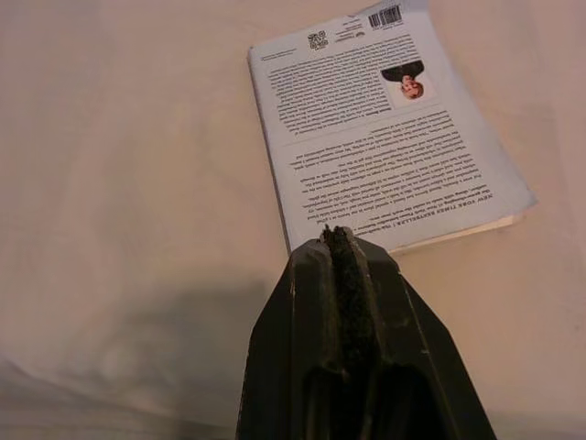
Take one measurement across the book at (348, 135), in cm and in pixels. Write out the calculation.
Real span ≈ 14.9 cm
Endpoints: (269, 153), (476, 106)
Span in pixels = √((476 − 269)² + (153 − 106)²) = 212 px
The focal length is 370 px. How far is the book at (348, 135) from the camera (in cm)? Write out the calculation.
Distance from the camera = focal length × real span / span in pixels = 370 × 14.9 / 212 = 26.0 cm
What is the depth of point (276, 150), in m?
0.260
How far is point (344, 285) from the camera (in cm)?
7.4
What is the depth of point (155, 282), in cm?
23.3
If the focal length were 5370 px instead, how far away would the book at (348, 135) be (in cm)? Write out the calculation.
Distance from the camera = focal length × real span / span in pixels = 5370 × 14.9 / 212 = 377.4 cm
